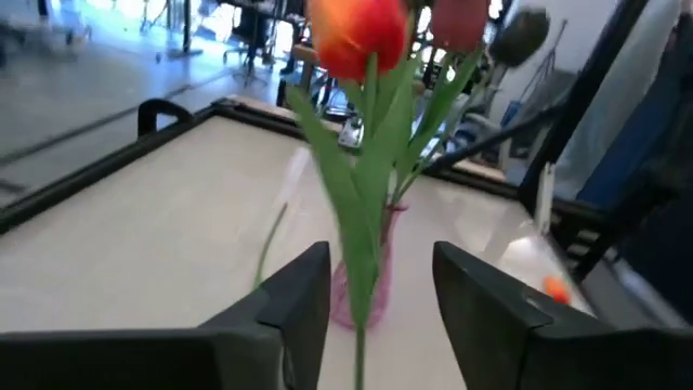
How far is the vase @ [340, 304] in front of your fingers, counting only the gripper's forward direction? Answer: 9 in
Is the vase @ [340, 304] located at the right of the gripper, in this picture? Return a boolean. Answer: False
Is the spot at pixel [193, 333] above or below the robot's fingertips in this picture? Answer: Below
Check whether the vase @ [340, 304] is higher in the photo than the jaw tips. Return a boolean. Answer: False
